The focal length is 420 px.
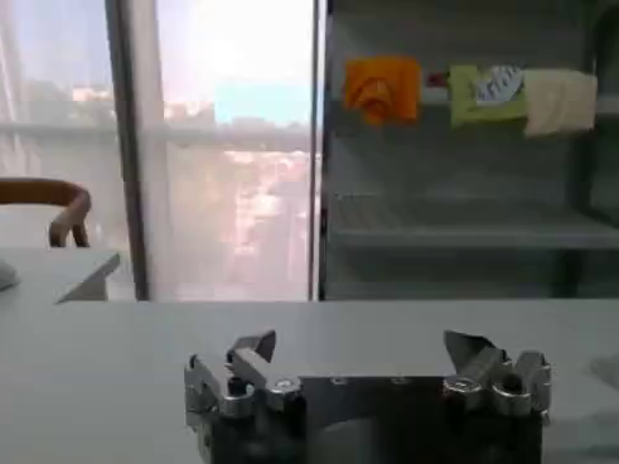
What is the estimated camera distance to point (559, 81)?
3.263ft

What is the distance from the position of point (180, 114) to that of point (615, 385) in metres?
1.551

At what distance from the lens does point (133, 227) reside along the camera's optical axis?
1.685m

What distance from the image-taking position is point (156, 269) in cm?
174.4

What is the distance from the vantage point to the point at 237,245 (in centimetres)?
169.8

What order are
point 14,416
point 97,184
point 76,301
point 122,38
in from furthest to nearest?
point 97,184, point 122,38, point 76,301, point 14,416

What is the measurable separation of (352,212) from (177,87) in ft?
2.748

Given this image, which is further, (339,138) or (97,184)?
(97,184)

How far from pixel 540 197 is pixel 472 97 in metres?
0.662

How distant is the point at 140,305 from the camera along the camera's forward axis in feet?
1.715

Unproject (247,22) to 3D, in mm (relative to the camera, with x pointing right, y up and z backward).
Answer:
(-216, 739, -1485)

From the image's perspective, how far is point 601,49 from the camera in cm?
129.8

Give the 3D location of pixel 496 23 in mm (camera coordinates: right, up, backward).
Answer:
(609, 680, -1319)

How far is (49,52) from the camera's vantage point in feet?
5.099

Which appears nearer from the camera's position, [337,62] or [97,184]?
[337,62]

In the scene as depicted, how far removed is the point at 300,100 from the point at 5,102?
42.75 inches

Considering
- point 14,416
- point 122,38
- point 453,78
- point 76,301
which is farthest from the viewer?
point 122,38

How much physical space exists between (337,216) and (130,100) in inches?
36.61

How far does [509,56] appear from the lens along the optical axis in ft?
4.420

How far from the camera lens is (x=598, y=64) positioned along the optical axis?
4.314 ft

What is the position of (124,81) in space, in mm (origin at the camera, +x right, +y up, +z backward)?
(-667, 544, -1549)

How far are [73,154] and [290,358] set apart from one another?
61.97 inches

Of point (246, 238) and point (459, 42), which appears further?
point (246, 238)
